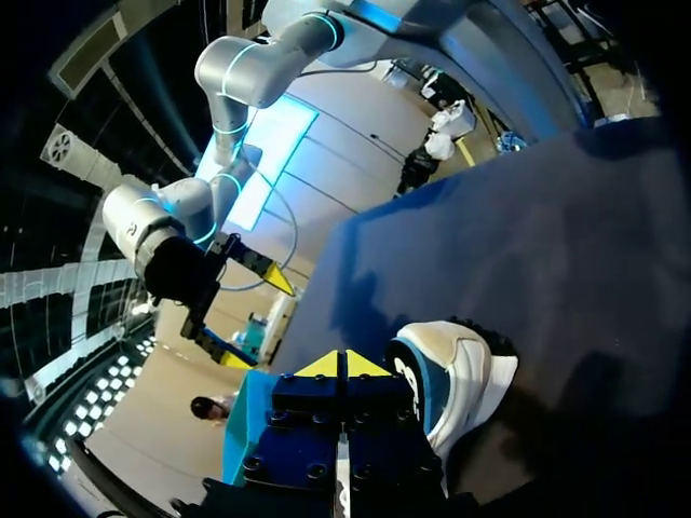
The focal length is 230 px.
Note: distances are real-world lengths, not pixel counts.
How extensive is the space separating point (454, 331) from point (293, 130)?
1.670 metres

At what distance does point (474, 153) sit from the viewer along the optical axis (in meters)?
1.558

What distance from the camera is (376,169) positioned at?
2274mm

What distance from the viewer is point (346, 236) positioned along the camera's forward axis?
2.811 feet

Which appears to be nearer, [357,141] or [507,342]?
[507,342]

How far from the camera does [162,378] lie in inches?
65.66

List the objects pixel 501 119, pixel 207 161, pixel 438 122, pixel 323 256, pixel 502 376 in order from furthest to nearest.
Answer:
pixel 438 122, pixel 207 161, pixel 323 256, pixel 501 119, pixel 502 376

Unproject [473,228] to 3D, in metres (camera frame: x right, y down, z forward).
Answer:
(0.196, -0.055, 0.303)

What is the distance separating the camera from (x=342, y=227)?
96.0cm

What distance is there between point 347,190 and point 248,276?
1.312 m

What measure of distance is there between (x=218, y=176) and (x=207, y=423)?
2414mm

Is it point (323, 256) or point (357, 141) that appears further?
point (357, 141)

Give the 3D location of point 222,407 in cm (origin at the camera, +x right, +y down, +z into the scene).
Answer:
(-93.6, 111.0, 133.4)

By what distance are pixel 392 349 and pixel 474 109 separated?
271.2 centimetres

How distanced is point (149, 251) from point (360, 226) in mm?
668

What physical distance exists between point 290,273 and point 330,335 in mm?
1738

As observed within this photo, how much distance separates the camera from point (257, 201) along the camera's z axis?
161.2 centimetres

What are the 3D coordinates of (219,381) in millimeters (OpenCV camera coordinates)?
(-1470, 1390, 2163)

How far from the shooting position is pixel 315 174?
2.116m

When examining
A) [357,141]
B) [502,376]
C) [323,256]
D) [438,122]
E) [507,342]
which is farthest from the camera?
[357,141]

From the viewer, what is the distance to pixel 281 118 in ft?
4.409

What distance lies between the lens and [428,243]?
0.393m

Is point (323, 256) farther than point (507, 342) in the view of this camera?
Yes
